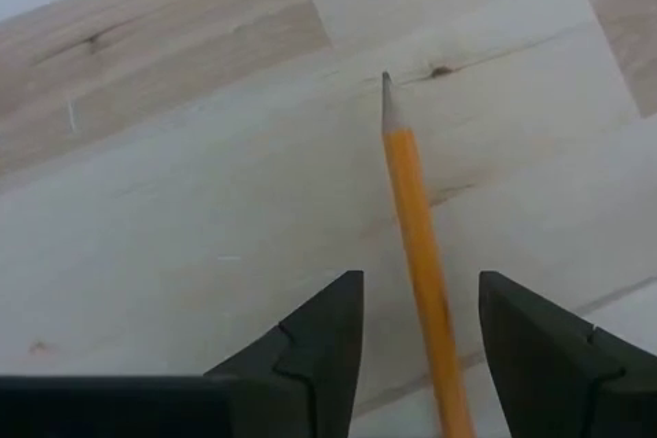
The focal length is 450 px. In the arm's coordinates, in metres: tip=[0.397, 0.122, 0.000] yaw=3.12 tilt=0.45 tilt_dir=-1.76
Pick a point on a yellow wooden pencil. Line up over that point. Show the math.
Yellow wooden pencil: pixel (409, 228)
Going straight down, the gripper lands at: (418, 282)
Offset right in the image ≈ -0.002 m
Offset up in the image ≈ 0.014 m
Image right, in the arm's axes = (cos(yaw), sin(yaw)) = (cos(3.12), sin(3.12)) = (-1.000, 0.022)
Image up, in the arm's axes = (-sin(yaw), cos(yaw)) = (-0.022, -1.000)
Move = offset right · image right + offset up · image up = -0.002 · (-1.000, 0.022) + 0.014 · (-0.022, -1.000) = (0.002, -0.014) m
New position = tip + move = (0.397, 0.122) + (0.002, -0.014) = (0.399, 0.108) m
Length of the move = √(0.002² + (-0.014)²) = 0.014 m
Lined up before moving (within 0.02 m)? 0.014 < 0.02, so yes
